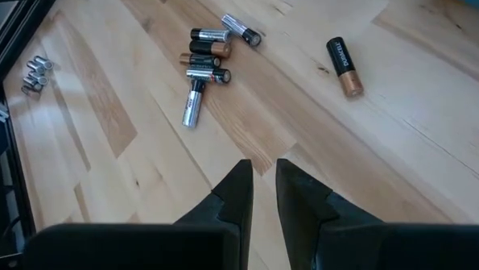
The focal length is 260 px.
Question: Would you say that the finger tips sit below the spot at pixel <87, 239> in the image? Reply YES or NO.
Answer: NO

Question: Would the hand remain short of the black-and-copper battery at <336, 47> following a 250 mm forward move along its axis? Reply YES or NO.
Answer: NO

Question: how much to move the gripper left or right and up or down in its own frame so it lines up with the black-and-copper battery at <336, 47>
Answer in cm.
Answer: right: 6.8 cm, up: 4.4 cm

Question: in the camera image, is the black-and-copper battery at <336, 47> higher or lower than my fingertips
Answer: higher

